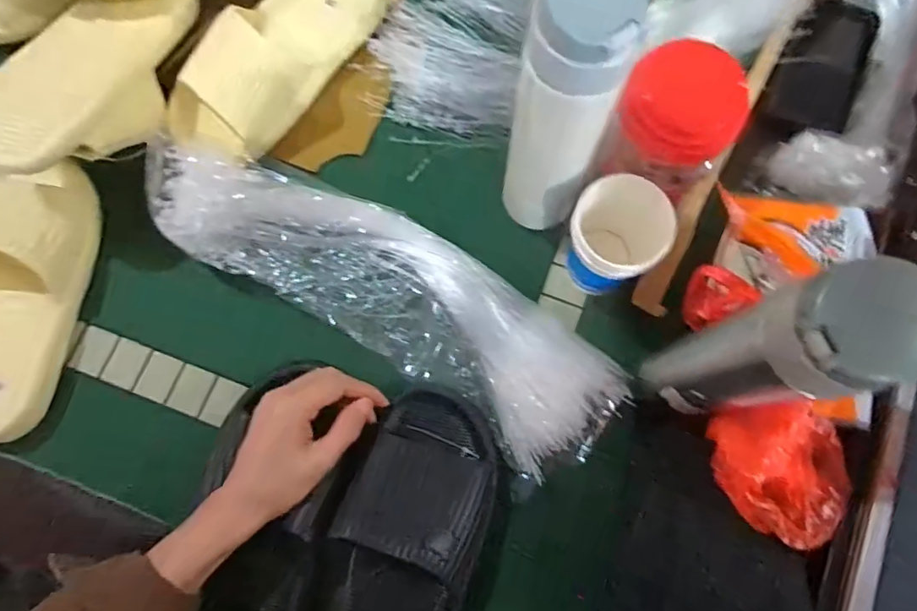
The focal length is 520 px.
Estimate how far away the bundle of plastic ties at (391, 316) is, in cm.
42.2
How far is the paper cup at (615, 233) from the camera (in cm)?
42.7
